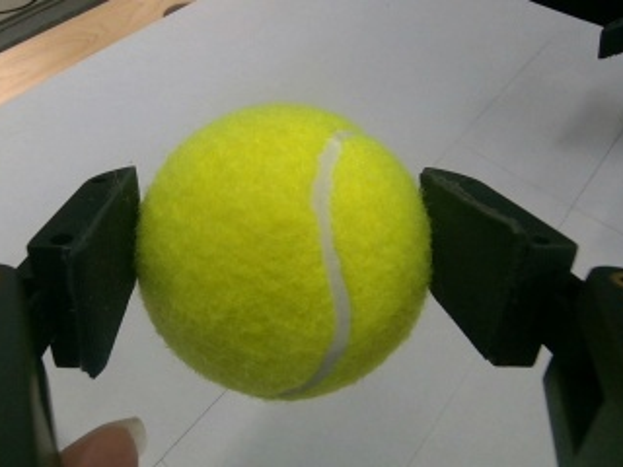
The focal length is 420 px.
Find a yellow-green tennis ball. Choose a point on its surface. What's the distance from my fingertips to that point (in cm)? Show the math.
Where the fingertips would meet: at (269, 215), depth ≈ 10.8 cm
Yellow-green tennis ball: at (283, 234), depth ≈ 8.1 cm
Ahead = object depth - fingertip depth = 8.1 - 10.8 = -2.7 cm
Right of the fingertips ≈ 0.1 cm
Down from the fingertips ≈ 0.5 cm
Total distance = √(ahead² + right² + down²) = √((-2.7)² + 0.1² + 0.5²) = 2.7 cm
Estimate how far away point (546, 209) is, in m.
0.30
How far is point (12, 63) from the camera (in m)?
0.42
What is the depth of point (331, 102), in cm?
35.7
